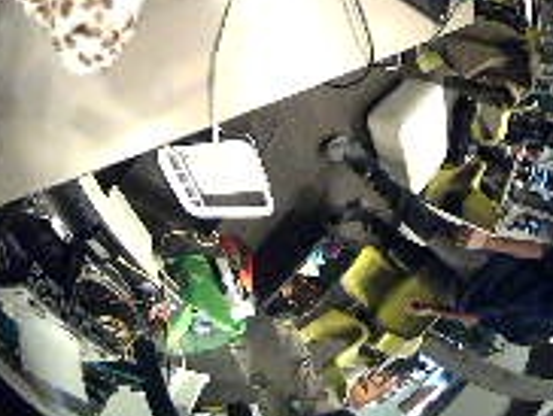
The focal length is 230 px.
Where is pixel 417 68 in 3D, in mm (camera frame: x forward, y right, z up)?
(1209, 1026, 884)

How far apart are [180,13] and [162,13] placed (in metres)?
0.019

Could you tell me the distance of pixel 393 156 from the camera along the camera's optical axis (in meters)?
1.217

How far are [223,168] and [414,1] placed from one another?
82.3 centimetres

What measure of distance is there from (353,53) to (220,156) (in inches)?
26.36

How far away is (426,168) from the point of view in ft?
4.230

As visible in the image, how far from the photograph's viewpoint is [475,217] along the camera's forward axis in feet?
6.081

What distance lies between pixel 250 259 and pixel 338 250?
18.94 inches

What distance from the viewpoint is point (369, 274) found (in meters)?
2.076

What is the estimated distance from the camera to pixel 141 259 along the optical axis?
741mm

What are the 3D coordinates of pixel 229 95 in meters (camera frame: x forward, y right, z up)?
(0.235, -0.057, 0.122)

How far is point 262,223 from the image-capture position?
4.205 ft

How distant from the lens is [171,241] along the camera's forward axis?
110.7 centimetres

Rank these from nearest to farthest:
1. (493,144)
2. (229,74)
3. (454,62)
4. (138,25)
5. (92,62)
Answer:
1. (92,62)
2. (138,25)
3. (229,74)
4. (454,62)
5. (493,144)

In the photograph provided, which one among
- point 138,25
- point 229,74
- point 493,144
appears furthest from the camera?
point 493,144

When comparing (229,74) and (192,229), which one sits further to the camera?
(192,229)

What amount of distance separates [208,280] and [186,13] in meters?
1.134

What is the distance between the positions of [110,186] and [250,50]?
2.338ft

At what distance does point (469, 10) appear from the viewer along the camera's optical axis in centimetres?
36.0

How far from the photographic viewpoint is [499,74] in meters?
0.742

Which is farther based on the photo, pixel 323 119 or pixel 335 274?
pixel 335 274

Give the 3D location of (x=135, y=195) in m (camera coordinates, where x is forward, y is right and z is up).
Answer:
(0.849, -0.541, -0.001)

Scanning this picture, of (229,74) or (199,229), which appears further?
(199,229)
